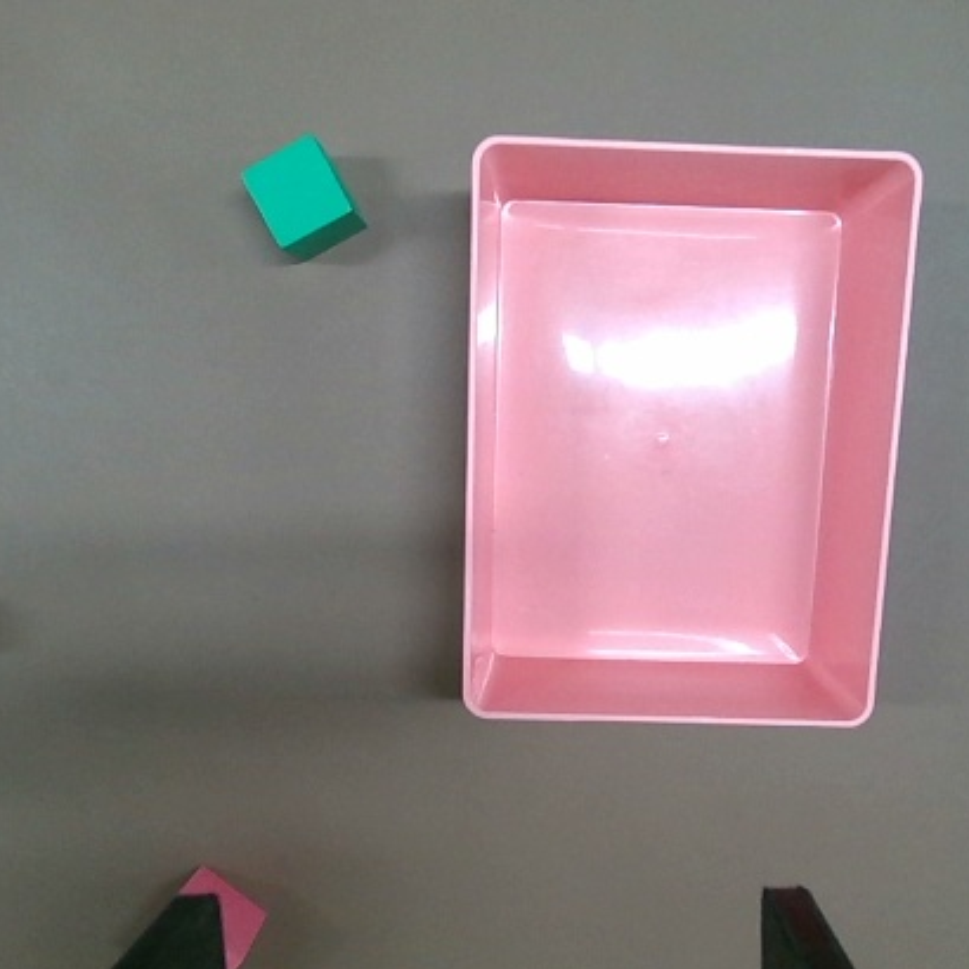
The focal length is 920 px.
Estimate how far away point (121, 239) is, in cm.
57.8
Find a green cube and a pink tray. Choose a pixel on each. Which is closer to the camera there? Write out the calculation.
Green cube: pixel (303, 202), depth ≈ 52.9 cm
Pink tray: pixel (693, 308), depth ≈ 58.8 cm
Depths: 52.9 < 58.8
Closer to the camera: green cube
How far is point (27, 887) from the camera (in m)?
0.66
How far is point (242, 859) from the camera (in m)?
0.66
